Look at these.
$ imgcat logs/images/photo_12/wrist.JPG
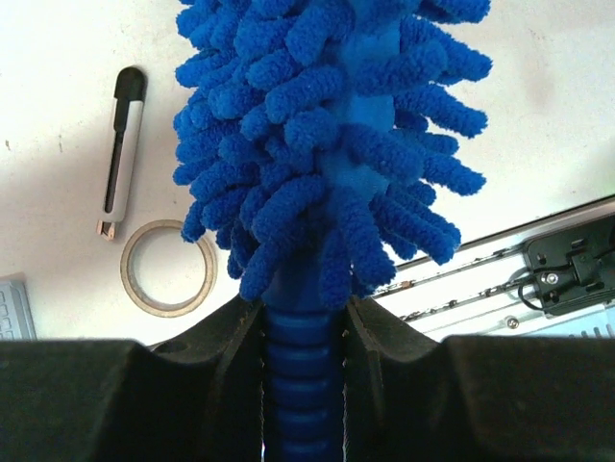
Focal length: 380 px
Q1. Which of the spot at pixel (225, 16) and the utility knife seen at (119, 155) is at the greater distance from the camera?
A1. the utility knife seen at (119, 155)

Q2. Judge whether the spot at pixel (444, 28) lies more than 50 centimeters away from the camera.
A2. no

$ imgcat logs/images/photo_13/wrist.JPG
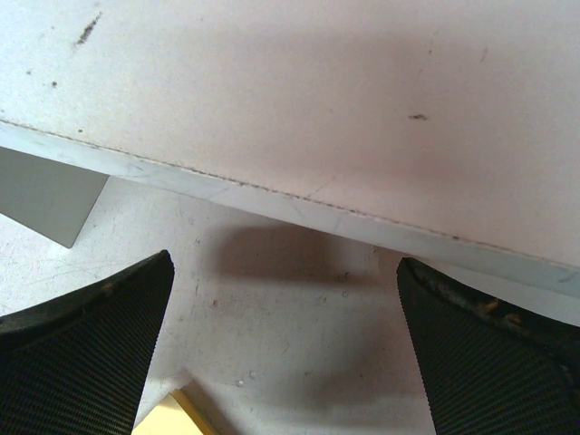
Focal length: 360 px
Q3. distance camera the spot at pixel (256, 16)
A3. roughly 7.0 centimeters

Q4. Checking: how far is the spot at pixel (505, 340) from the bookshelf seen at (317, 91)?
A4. roughly 6.6 centimeters

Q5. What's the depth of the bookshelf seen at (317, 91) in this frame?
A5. roughly 6.4 centimeters

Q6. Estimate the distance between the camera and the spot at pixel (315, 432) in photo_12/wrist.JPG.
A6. roughly 10.6 centimeters

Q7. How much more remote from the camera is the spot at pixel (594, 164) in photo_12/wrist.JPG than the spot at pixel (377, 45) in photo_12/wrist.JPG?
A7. roughly 24.5 centimeters

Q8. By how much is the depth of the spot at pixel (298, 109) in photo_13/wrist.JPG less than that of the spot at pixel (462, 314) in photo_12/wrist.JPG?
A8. 28.2 centimeters

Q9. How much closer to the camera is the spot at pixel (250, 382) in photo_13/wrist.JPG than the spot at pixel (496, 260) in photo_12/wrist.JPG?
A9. 18.5 centimeters

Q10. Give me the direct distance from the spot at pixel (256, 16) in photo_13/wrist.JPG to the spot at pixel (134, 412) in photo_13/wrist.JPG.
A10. roughly 12.0 centimeters

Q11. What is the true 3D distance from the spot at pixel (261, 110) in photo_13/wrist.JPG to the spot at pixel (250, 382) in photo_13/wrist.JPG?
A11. roughly 13.1 centimeters

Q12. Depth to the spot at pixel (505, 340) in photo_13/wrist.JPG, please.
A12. roughly 7.7 centimeters

